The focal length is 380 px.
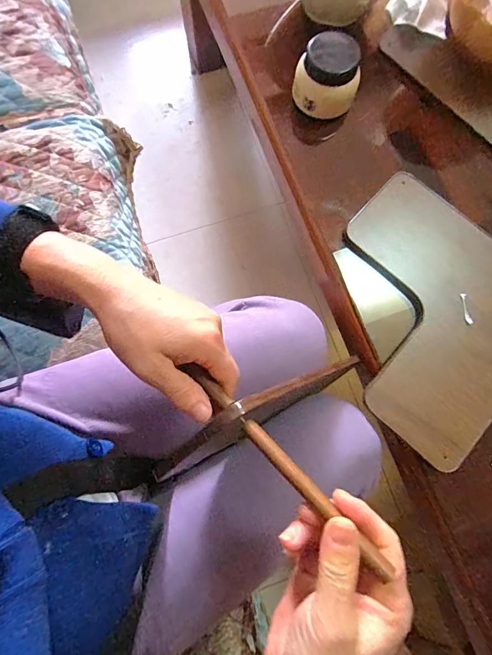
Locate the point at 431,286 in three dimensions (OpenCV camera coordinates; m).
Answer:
(0.223, -0.050, 0.449)

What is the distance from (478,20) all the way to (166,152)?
0.737m

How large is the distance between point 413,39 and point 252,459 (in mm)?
596

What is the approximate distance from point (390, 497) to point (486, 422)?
0.280m

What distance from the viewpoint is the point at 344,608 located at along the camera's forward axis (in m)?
0.214

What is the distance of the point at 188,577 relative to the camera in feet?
1.188

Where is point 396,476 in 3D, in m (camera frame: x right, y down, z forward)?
(0.246, 0.242, 0.624)

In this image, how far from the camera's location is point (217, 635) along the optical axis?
0.463m

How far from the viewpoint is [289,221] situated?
0.932m

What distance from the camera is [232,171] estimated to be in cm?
98.2

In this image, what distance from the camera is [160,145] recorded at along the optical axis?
0.997 meters

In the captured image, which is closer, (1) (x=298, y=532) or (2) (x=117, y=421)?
(1) (x=298, y=532)

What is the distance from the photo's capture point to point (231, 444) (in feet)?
1.399

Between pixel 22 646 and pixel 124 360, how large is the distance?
0.169 metres

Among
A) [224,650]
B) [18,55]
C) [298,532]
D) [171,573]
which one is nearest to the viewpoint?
[298,532]

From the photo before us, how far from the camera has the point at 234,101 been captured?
1020 mm

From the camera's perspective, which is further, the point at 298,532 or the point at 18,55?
the point at 18,55

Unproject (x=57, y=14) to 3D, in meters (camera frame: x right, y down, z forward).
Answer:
(-0.348, -0.580, 0.676)

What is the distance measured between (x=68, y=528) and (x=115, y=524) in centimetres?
4.5

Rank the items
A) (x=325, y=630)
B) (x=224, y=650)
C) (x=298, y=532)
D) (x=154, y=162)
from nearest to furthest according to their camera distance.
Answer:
(x=325, y=630) → (x=298, y=532) → (x=224, y=650) → (x=154, y=162)

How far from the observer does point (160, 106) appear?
103.3cm

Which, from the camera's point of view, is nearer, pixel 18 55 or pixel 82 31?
pixel 18 55

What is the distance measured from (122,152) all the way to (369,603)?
0.740 metres
